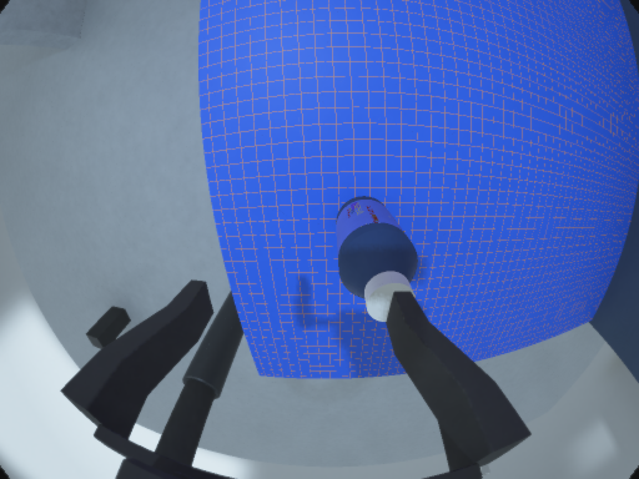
Looking at this photo, what's the depth of the bottle near x=373, y=255? 155mm
How much more distant than the spot at x=419, y=167 is the spot at x=360, y=407? 1545mm
Out of the spot at x=226, y=352 and the spot at x=476, y=90, which one is the farther away? The spot at x=226, y=352
Estimate how far from the lens the spot at x=348, y=70 is. 203mm
Please tell me the depth of the spot at x=248, y=92 as seen from the camera. 216mm
What is the distance between the camera and the spot at x=248, y=69? 205mm
Give me the direct distance from the spot at x=248, y=69 to the bottle near x=373, y=255. 224mm
From the spot at x=348, y=70, how far is the spot at x=226, y=352? 570mm
